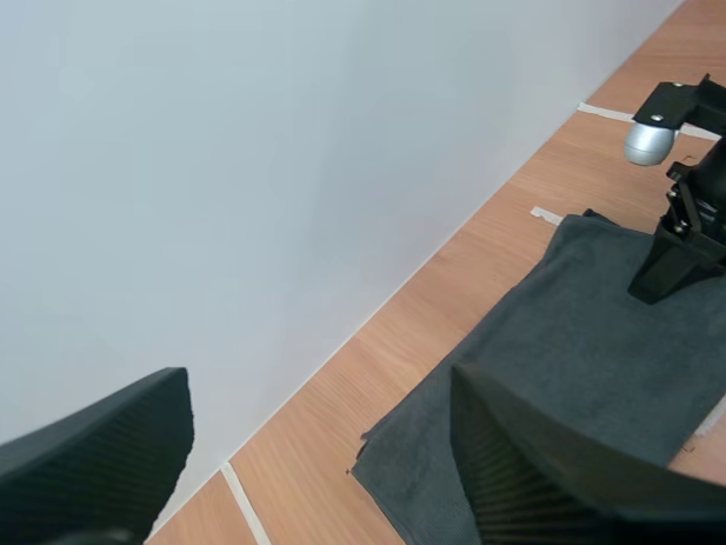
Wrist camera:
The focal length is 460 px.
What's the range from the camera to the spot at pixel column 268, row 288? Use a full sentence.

The spot at pixel column 268, row 288 has a depth from the camera of 43.0 cm.

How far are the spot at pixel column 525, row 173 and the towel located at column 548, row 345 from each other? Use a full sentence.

In the real scene, the spot at pixel column 525, row 173 and the towel located at column 548, row 345 are separated by 23.2 cm, point to point.

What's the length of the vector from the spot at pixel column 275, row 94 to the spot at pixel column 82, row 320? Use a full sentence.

Between the spot at pixel column 275, row 94 and the spot at pixel column 82, row 320, the distance is 22.0 cm.

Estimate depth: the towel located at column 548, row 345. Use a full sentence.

In this image, the depth of the towel located at column 548, row 345 is roughly 42.4 cm.

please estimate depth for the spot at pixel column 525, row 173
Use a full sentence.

The spot at pixel column 525, row 173 sits 55.6 cm from the camera.

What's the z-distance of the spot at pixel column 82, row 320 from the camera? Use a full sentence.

Relative to the camera, the spot at pixel column 82, row 320 sits at a depth of 33.8 cm.

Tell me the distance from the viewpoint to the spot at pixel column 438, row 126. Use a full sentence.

The camera sees the spot at pixel column 438, row 126 at a depth of 45.4 cm.

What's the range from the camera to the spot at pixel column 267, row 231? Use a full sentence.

The camera sees the spot at pixel column 267, row 231 at a depth of 39.8 cm.

